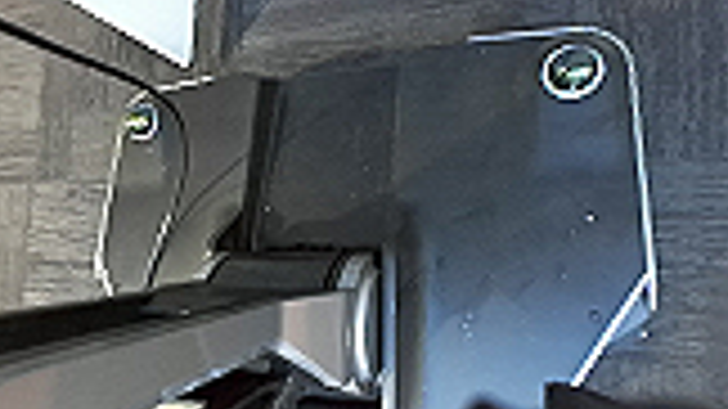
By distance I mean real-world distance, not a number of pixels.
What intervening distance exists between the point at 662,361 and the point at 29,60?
152.0 centimetres

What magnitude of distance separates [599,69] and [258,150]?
1.267 feet

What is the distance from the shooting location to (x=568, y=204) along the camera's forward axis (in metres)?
0.36

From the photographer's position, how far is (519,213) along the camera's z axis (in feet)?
1.23

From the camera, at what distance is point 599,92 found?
373mm

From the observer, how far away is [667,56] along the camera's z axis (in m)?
0.59

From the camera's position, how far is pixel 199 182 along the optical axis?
506 millimetres

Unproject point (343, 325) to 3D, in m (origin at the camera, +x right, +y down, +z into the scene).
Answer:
(-0.016, 0.098, 0.315)

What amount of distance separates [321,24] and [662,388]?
0.83 metres

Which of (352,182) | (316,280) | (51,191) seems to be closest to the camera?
(316,280)

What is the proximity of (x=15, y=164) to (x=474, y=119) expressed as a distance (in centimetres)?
118.8

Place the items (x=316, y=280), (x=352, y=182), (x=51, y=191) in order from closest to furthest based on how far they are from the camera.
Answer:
(x=316, y=280), (x=352, y=182), (x=51, y=191)

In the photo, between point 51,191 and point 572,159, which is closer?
point 572,159

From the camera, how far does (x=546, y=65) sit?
1.286 ft

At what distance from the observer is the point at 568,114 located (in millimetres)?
379

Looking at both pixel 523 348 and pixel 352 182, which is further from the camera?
pixel 352 182

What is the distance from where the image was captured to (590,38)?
38.8 cm

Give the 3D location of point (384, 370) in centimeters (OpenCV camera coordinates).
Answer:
(1.9, 15.4, 36.1)

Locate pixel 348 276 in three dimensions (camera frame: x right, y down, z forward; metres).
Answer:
(-0.014, 0.063, 0.341)

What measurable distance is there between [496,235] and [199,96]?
0.43 meters

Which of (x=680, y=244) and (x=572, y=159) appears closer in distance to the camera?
(x=572, y=159)

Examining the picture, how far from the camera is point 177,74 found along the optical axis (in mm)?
869

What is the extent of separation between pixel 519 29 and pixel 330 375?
2.058 ft
